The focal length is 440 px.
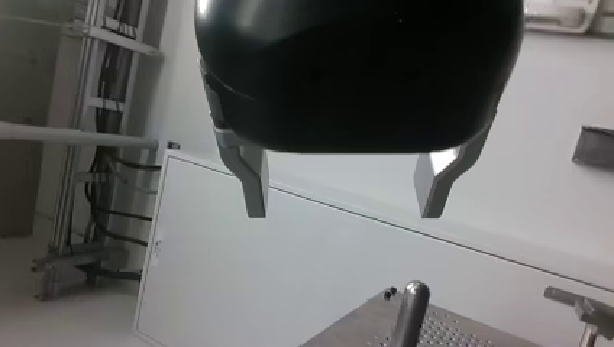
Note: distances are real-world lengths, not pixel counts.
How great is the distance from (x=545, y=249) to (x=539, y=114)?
1.236 feet

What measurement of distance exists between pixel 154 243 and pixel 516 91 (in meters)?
1.292

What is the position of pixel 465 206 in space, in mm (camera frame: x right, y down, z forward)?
(459, 56, 1319)

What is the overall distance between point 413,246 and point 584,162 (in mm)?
517

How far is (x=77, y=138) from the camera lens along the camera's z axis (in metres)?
1.585

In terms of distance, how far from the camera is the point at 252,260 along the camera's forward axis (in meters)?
1.392

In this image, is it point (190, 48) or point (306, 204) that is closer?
point (306, 204)

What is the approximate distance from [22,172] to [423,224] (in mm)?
2045

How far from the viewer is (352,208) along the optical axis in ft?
4.044

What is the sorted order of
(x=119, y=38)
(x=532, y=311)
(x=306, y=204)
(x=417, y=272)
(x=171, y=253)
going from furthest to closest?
(x=119, y=38) > (x=171, y=253) > (x=306, y=204) > (x=417, y=272) > (x=532, y=311)

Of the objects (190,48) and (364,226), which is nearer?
(364,226)

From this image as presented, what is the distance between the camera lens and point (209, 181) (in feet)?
4.808

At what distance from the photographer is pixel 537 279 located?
39.73 inches

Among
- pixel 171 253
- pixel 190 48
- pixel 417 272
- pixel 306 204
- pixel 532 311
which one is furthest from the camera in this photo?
pixel 190 48

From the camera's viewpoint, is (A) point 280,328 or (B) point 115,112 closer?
(A) point 280,328

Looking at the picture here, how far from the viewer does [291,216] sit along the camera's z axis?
1.320 metres

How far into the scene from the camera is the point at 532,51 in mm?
1246

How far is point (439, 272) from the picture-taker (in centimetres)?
111.7

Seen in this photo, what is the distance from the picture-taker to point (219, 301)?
1.460 meters

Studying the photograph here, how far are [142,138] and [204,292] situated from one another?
30.54 inches

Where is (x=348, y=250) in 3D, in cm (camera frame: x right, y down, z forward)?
(10.2, 17.9, 123.7)

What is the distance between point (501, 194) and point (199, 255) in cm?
98.0

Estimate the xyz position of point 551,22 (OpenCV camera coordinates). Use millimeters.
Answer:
(652, -451, 1203)
